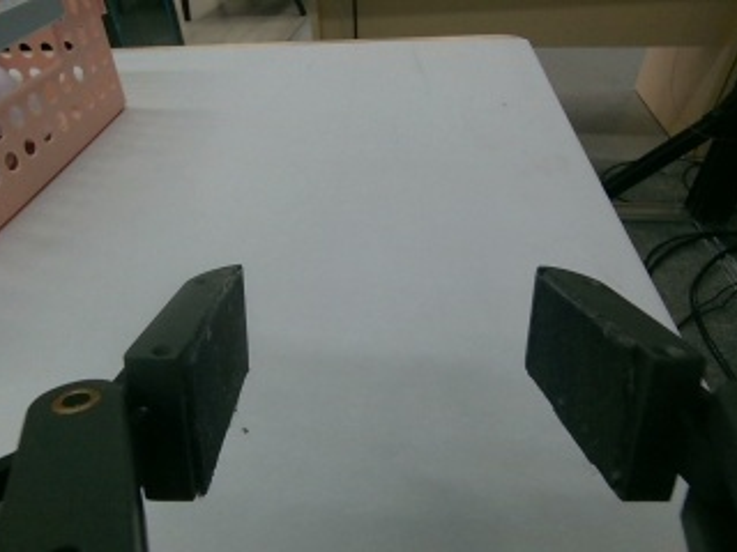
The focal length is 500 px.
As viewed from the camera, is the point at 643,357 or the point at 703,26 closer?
the point at 643,357

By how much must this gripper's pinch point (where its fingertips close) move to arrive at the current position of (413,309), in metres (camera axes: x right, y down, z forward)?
(0.012, 0.006, 0.069)

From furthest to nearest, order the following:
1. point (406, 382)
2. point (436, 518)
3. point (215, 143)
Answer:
point (215, 143), point (406, 382), point (436, 518)

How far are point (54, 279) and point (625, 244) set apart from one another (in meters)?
0.23

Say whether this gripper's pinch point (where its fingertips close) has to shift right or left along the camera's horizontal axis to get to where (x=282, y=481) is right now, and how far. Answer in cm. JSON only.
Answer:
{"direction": "left", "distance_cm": 2.8}

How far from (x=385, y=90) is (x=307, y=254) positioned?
169mm

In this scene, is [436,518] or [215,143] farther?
[215,143]

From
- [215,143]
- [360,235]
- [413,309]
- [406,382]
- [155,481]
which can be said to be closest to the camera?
[155,481]

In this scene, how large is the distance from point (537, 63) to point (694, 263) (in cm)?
103.3

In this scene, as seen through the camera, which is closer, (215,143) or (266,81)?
(215,143)

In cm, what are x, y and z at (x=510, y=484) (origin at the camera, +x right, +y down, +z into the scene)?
(3.7, 5.5, 13.3)

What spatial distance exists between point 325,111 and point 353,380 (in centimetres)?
20.2

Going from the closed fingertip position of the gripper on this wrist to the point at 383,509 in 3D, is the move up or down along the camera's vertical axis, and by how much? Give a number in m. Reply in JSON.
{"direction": "down", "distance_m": 0.054}

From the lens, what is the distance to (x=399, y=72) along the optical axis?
35.2 cm

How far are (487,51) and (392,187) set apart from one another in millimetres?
196

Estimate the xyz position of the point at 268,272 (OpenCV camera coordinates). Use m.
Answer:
(-0.040, -0.001, 0.199)

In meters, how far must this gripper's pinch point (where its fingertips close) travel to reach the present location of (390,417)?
0.05

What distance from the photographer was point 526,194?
23.4 cm

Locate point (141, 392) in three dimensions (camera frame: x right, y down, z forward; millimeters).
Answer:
(-31, 16, 67)

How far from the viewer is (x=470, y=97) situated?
1.031 ft

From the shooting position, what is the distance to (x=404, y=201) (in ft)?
0.76

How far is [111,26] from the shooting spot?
4.634ft

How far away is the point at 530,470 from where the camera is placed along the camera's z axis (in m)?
0.14

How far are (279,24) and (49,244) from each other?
115.60 inches

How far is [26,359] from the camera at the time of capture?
16.8cm

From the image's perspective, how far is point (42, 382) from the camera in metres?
0.16

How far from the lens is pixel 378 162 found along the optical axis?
0.26m
